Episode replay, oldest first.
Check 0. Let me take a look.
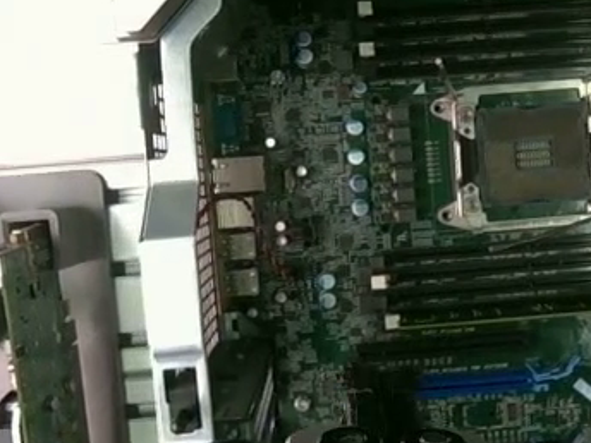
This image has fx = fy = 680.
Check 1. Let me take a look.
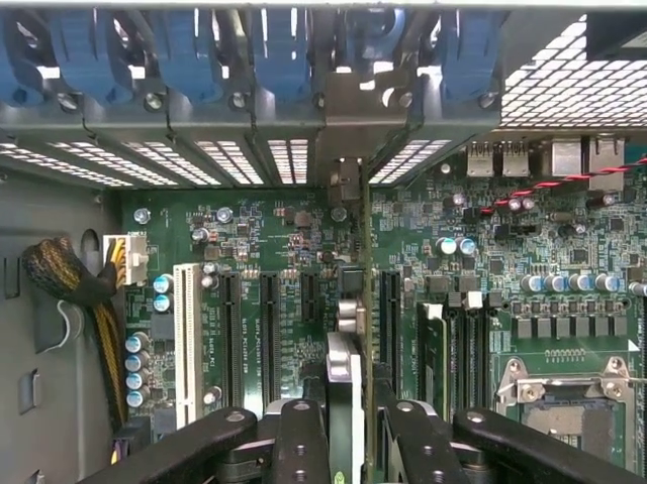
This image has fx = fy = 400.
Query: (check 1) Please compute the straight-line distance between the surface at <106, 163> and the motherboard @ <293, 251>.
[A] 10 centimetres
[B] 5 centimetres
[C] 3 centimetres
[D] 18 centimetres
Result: [A] 10 centimetres
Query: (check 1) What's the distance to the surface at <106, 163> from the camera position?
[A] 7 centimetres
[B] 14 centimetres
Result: [B] 14 centimetres
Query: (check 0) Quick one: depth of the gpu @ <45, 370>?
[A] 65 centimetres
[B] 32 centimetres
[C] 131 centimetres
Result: [B] 32 centimetres
